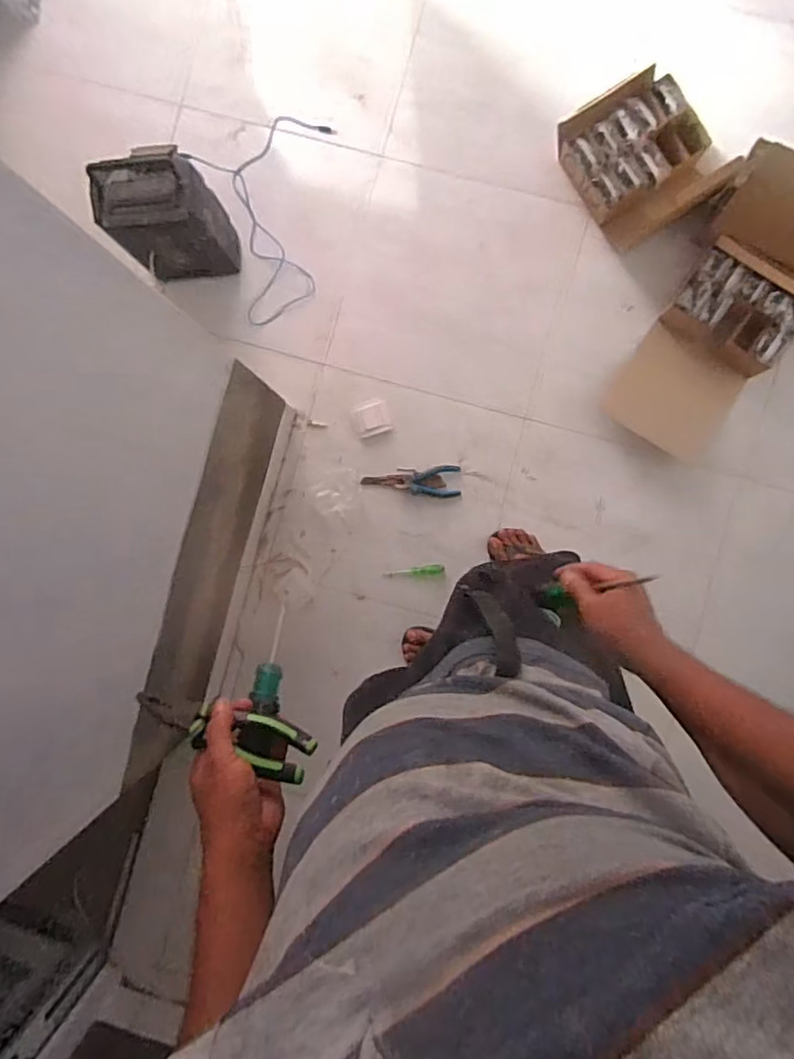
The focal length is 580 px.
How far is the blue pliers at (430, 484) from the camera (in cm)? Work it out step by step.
Opposite edges: (399, 473), (461, 473)
Physical size across the view ≈ 14.0 cm
Size in pixels = 461 − 399 = 62 px
Depth = focal length × physical size / size in pixels = 580 × 14.0 / 62 = 131.0 cm
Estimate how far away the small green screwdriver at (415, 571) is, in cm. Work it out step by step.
Opposite edges: (385, 572), (445, 570)
Physical size across the view ≈ 13.7 cm
Size in pixels = √((445 − 385)² + (572 − 570)²) = 60 px
Depth = focal length × physical size / size in pixels = 580 × 13.7 / 60 = 132.4 cm
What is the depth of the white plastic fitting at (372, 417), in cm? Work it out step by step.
Opposite edges: (352, 424), (389, 412)
Physical size across the view ≈ 9.2 cm
Size in pixels = √((389 − 352)² + (424 − 412)²) = 39 px
Depth = focal length × physical size / size in pixels = 580 × 9.2 / 39 = 136.8 cm
